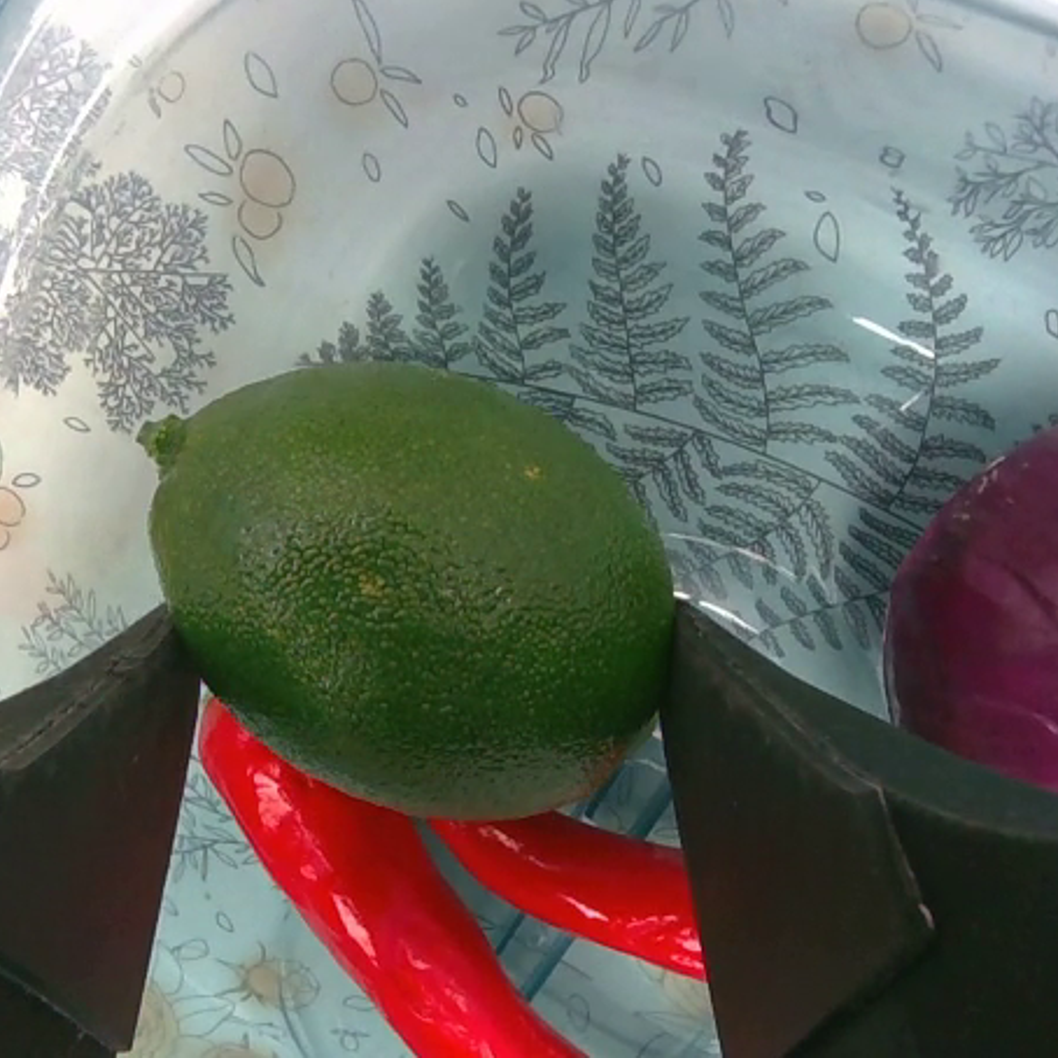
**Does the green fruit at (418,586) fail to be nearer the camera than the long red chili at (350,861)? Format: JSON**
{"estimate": "no"}

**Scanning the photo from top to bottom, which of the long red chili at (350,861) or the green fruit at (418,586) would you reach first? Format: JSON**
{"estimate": "the green fruit"}

